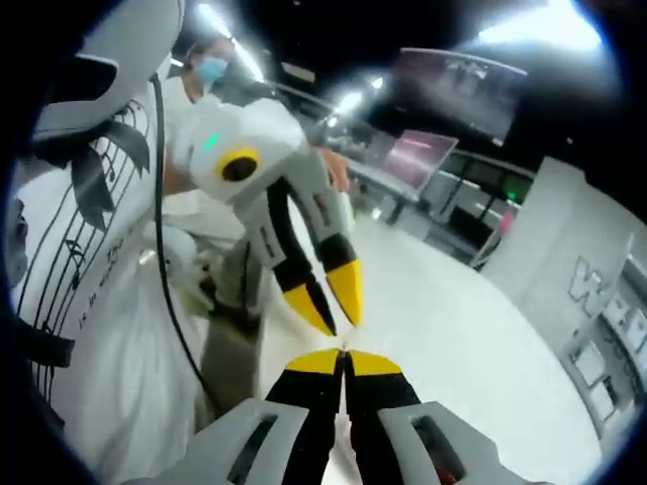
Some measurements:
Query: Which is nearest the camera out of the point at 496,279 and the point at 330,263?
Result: the point at 330,263
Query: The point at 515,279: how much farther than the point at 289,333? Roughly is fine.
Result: approximately 67 inches
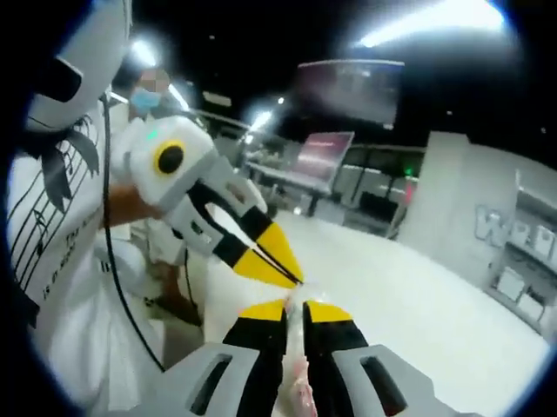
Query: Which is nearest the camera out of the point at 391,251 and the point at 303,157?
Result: the point at 391,251
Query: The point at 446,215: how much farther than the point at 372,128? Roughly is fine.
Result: approximately 52 inches
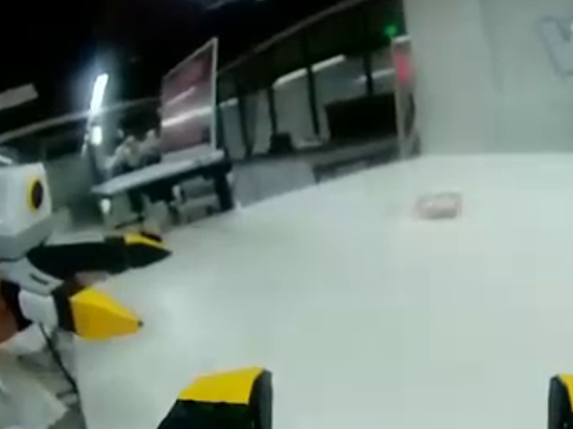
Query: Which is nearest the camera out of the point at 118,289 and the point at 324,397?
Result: the point at 324,397
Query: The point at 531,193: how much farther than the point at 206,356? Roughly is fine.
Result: approximately 9 inches
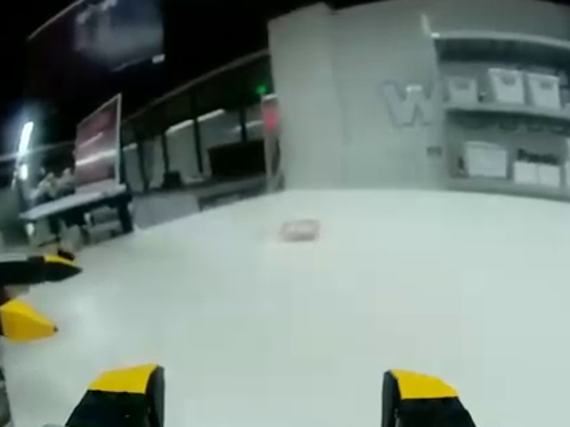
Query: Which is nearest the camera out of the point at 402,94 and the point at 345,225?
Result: the point at 345,225
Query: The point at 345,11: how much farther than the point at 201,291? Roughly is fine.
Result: approximately 84 inches
